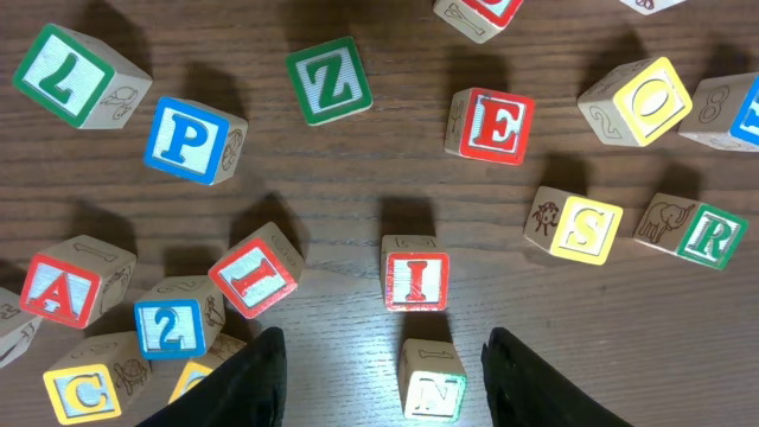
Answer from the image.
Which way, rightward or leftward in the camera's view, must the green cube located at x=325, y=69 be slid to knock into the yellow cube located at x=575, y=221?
rightward
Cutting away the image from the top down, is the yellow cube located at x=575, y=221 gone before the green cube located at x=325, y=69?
no
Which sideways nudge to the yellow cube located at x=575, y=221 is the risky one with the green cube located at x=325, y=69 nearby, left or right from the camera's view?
left
